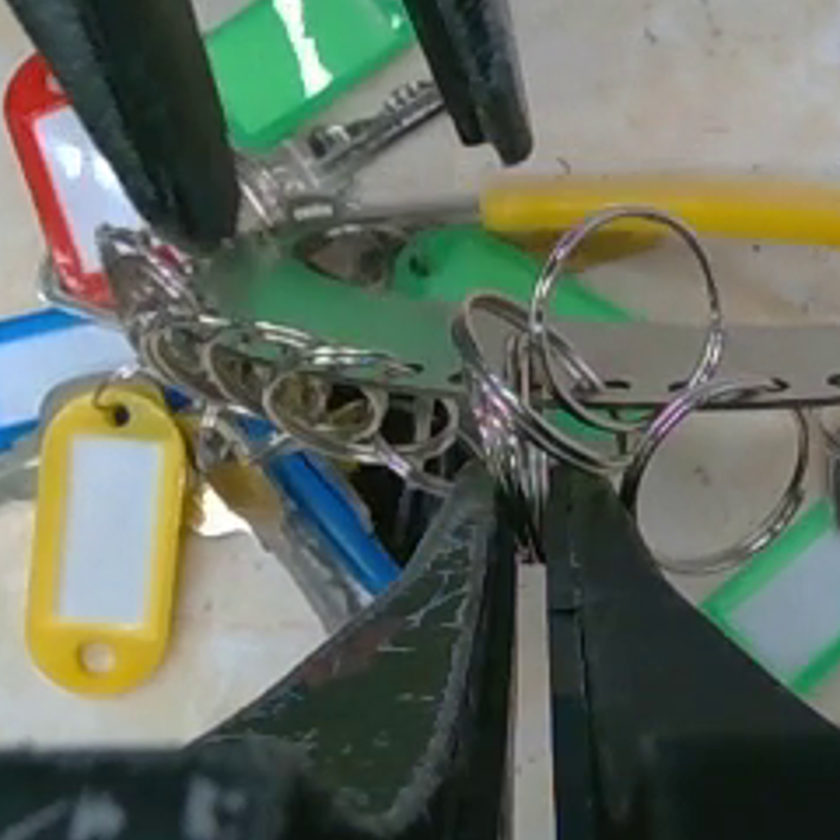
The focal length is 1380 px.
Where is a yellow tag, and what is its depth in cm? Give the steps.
Position in the image: (113, 449)
Edges: (93, 695), (121, 385)
Apparent span = sqrt((121 - 93)^2 + (695 - 385)^2) = 311 px
Actual span: about 4.9 cm
Distance = focal length * actual span / apparent span = 1380 * 4.9 / 311 = 21.7 cm
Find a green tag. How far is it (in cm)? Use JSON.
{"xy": [330, 22], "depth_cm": 23.5}
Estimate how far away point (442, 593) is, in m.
0.105
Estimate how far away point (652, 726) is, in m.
0.080
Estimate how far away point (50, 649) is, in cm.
21.1
